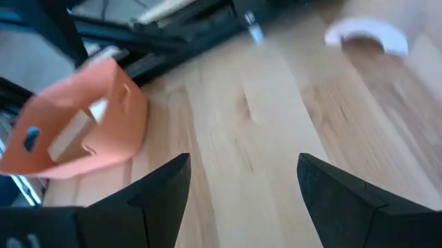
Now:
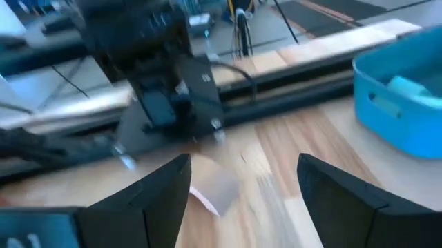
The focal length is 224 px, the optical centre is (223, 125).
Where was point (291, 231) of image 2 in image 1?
out of view
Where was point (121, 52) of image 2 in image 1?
moved
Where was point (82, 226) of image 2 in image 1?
on the gripper
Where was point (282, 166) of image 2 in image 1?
out of view
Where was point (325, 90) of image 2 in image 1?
out of view
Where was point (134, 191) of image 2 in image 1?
on the gripper
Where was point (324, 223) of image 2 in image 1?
on the gripper
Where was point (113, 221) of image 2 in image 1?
on the gripper
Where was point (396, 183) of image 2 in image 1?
out of view
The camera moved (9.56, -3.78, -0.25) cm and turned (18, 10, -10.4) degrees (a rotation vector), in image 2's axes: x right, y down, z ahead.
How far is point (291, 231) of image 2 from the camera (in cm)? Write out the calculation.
Match in image 1: out of view, so can't triangulate
Depth by eye ≈ 15.3 cm
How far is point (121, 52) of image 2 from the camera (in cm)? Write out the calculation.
Match in image 1: it moved, so can't triangulate
Depth by eye ≈ 16.1 cm
